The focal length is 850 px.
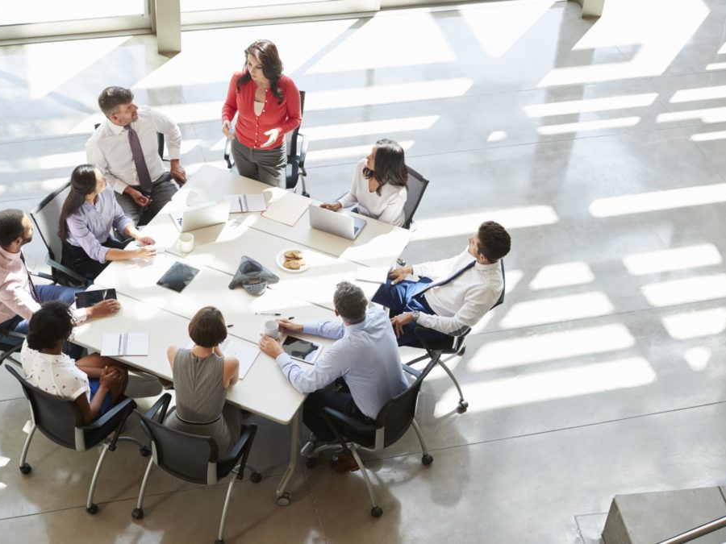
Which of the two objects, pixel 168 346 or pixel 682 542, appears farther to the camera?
pixel 168 346

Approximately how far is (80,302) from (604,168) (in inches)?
181

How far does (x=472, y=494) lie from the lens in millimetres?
4942

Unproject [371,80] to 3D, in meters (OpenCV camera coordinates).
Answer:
(0.08, -1.80, 8.02)

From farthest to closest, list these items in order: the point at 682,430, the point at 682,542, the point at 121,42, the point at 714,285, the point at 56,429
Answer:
the point at 121,42
the point at 714,285
the point at 682,430
the point at 56,429
the point at 682,542

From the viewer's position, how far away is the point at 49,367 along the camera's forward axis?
13.8ft

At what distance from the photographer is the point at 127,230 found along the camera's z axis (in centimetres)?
535

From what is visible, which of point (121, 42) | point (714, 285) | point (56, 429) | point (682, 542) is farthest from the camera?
point (121, 42)

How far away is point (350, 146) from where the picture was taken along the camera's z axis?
24.0 ft

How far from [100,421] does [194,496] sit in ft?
2.44

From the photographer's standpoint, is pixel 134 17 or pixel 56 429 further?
pixel 134 17

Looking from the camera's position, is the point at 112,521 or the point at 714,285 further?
the point at 714,285

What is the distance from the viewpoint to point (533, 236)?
6.63 meters

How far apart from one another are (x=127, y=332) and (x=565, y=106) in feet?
16.2

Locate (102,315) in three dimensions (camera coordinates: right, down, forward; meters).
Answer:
(-1.45, 0.24, 4.69)

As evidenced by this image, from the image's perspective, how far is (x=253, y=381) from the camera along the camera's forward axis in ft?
14.6

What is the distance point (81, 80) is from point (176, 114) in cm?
101

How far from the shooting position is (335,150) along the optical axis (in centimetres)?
725

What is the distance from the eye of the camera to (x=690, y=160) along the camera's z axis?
7.45m

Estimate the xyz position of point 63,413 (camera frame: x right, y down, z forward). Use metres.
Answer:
(-1.50, 0.71, 4.22)

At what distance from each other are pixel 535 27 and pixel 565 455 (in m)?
5.33

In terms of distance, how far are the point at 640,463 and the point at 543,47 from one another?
194 inches

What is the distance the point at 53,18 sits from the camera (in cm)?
805
